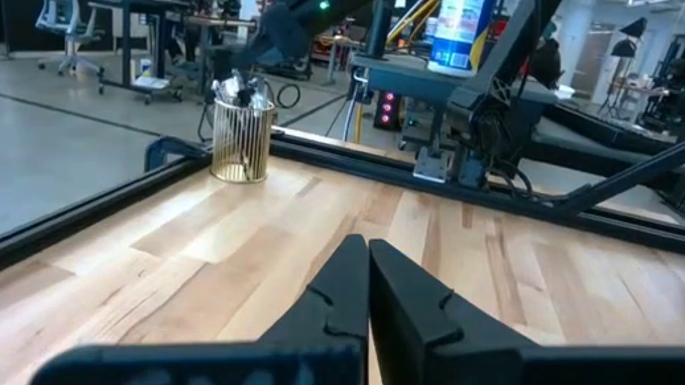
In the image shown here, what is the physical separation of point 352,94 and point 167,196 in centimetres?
66.2

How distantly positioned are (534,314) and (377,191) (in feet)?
0.92

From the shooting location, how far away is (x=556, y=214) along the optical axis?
616mm

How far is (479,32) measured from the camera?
87.6cm

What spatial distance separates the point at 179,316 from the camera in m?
0.32

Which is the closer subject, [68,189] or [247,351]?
[247,351]

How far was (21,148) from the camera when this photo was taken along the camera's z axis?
255.5 cm

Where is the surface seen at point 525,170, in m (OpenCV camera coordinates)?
(0.370, -0.046, 0.872)

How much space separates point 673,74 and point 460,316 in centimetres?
487.0

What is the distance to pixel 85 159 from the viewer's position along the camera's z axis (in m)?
2.57

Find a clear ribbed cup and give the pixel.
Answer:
(241, 139)

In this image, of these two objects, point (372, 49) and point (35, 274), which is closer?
point (35, 274)

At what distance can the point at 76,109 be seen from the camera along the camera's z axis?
3.46 m

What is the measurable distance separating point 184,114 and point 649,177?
12.469 feet

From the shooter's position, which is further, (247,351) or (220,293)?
(220,293)

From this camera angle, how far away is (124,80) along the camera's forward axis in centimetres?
393.4

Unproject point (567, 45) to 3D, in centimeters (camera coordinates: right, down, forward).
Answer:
(207.5, -135.4, 393.1)

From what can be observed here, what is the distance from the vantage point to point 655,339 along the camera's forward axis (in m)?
0.40
